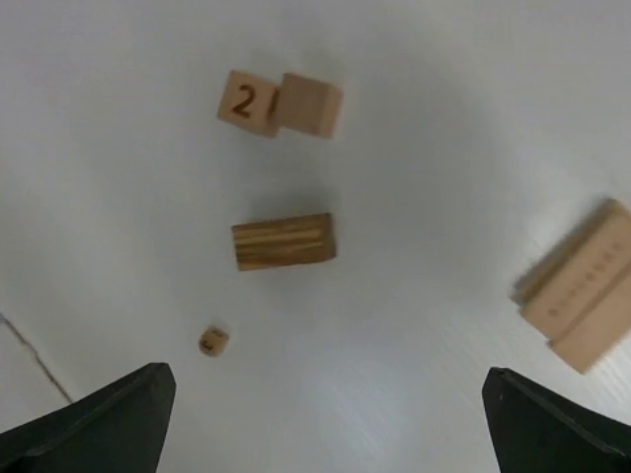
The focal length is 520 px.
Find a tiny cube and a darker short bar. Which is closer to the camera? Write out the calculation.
Tiny cube: at (214, 339), depth ~ 37.1 cm
Darker short bar: at (283, 241), depth ~ 32.5 cm
Comparison: 32.5 < 37.1
Closer: darker short bar
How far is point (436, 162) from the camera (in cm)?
31.9
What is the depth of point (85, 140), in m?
0.378
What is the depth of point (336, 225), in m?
0.344
